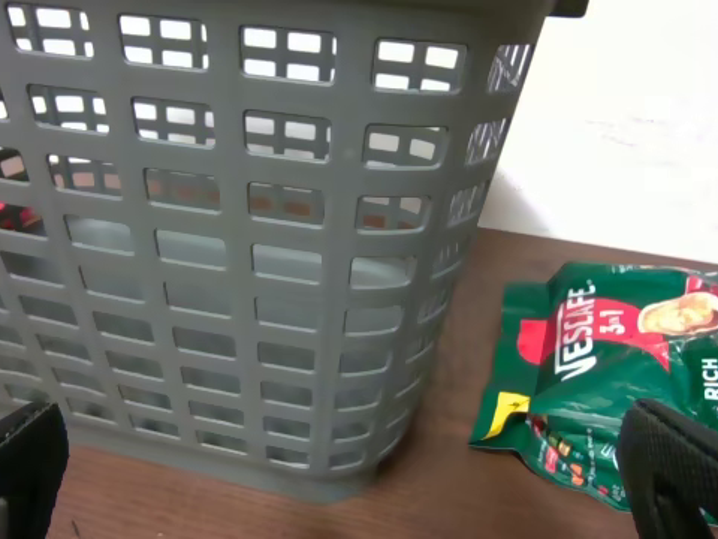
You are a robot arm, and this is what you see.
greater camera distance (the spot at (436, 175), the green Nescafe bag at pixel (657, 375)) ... green Nescafe bag at pixel (657, 375)
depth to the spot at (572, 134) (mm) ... 536
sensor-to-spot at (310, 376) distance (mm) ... 190
